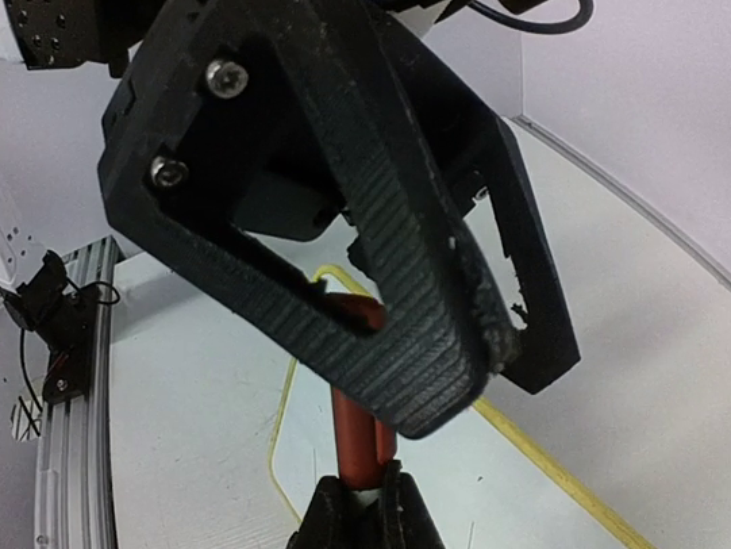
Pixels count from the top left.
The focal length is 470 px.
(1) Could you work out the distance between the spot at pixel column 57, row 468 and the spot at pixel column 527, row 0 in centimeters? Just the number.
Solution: 57.0
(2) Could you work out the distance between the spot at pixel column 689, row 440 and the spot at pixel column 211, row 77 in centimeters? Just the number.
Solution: 44.6
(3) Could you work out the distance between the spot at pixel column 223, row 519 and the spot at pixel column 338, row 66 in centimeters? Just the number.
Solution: 41.5
